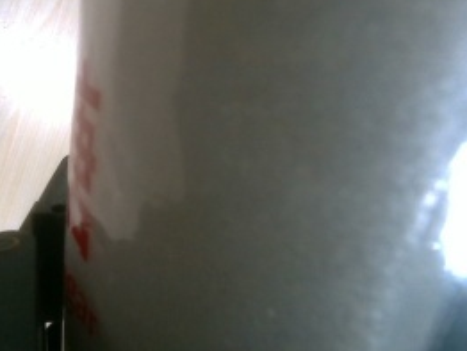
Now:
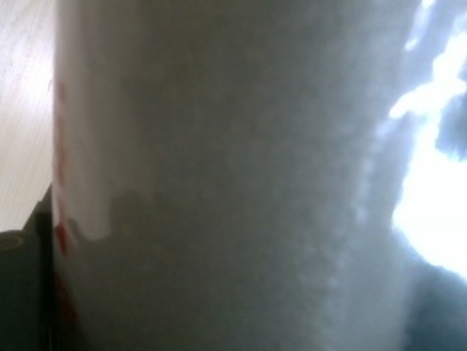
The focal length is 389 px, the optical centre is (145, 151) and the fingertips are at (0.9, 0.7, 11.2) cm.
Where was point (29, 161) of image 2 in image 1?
[46, 171]
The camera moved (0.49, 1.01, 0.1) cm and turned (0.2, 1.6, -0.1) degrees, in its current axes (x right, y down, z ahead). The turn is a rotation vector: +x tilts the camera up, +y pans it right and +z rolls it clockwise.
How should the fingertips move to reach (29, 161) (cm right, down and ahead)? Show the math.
In image 1: (46, 171)
Lens distortion: small
Without the rotation = (46, 171) rotated by (-0.2, -1.6, 0.1) degrees = (34, 172)
Parallax in y = 172 - 161 = 11 px
Pixels from centre = 172 - 151 = 21 px
Depth = (focal length * move down - pixels from centre * move ahead) / parallax = (389 * 1.01 - 21 * 0.1) / 11 = (392.89 - 2.1) / 11 = 390.79 / 11 = 35.5 cm
Right of the camera = (x - centre x) * depth / focal length = (29 - 145) * 35.5 / 389 = -10.6 cm
Down from the camera = (y - centre y) * depth / focal length = (161 - 151) * 35.5 / 389 = 0.9 cm
Offset = (right, down, depth) - fingertips = (-10.6, 0.9, 35.5) - (0.9, 0.7, 11.2) = (-11.5, 0.2, 24.3) cm
Would the fingertips close on that exact spot? no
